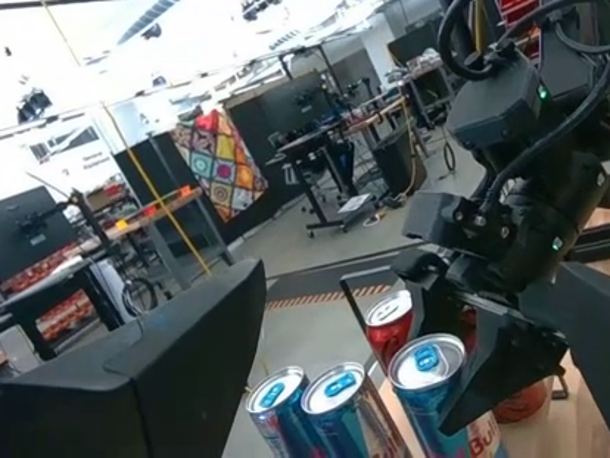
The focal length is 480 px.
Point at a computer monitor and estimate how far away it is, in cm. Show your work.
Position in the image: (15, 230)
Opposite edges: (0, 201), (35, 262)
Size in the image = √((35 − 0)² + (262 − 201)²) = 70 px
Physical size ≈ 40.2 cm
Depth = focal length × physical size ÷ size in the image = 480 × 40.2 ÷ 70 = 275.7 cm
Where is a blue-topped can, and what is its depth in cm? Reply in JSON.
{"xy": [273, 401], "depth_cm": 37.0}
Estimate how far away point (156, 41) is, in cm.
519.1
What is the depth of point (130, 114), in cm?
515.8
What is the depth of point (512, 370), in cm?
28.1
